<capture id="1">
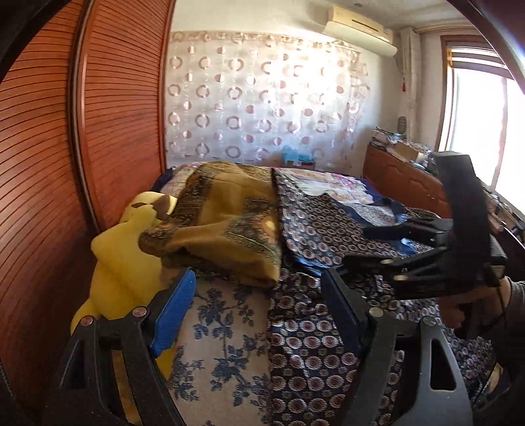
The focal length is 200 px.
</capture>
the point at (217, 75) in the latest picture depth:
155cm
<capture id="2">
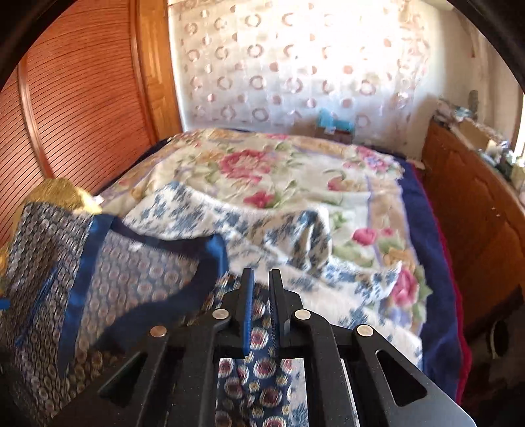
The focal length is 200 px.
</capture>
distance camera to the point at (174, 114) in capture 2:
170cm
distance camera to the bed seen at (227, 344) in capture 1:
17cm
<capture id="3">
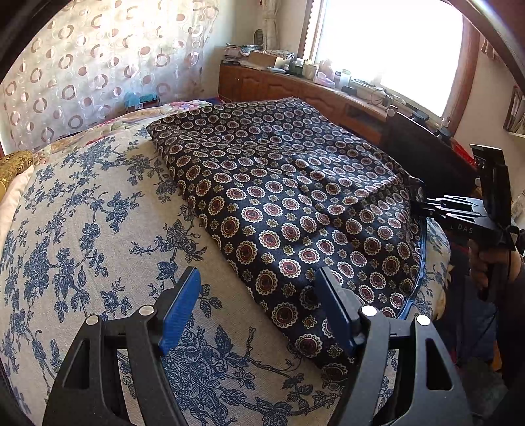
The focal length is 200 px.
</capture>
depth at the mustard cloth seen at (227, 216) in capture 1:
26cm
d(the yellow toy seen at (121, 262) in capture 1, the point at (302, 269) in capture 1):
30cm
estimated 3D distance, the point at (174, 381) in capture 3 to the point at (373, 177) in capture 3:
27cm
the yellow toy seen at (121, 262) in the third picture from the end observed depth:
29cm
